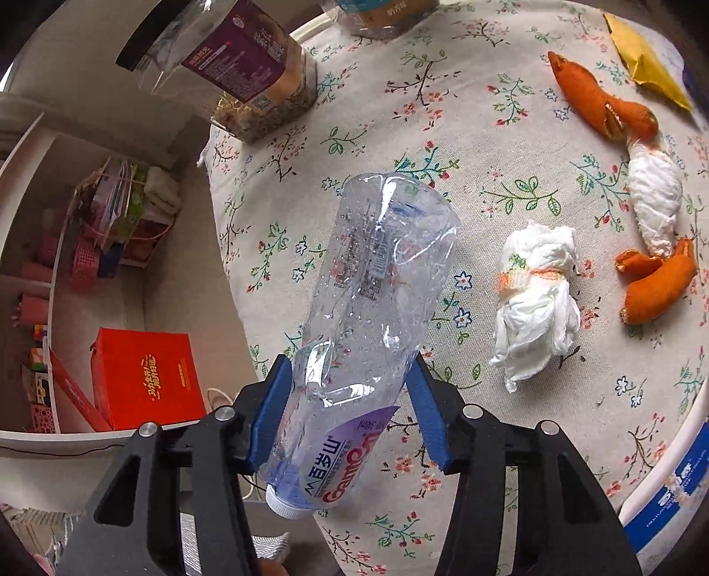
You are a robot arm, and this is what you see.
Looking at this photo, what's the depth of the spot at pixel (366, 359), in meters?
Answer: It's roughly 0.100 m from the lens.
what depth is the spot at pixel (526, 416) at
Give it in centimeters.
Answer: The camera is 10.0 cm from the spot at pixel (526, 416).
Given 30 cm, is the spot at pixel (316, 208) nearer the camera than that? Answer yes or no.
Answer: Yes.
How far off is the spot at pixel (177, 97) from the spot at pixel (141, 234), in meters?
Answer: Straight line: 0.931 m.
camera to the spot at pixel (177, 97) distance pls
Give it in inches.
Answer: 5.7 in, roughly.
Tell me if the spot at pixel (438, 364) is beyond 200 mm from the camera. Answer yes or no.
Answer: No.
